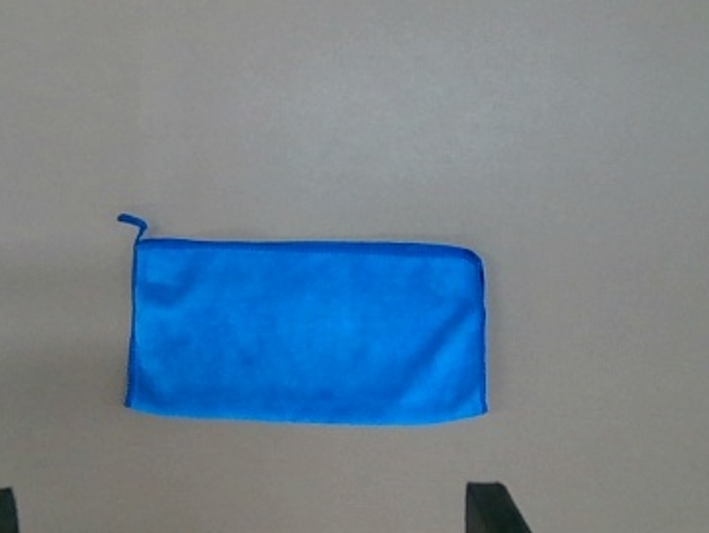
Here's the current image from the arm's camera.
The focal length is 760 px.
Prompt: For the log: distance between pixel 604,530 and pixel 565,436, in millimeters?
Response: ~91 millimeters

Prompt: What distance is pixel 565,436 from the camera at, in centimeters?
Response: ~67.0 centimeters

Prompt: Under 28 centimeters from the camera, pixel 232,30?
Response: No

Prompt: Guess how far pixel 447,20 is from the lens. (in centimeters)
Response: ~61.8 centimeters

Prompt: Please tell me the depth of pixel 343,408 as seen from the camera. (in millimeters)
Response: ~647 millimeters

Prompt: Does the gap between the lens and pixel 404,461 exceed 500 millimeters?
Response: Yes

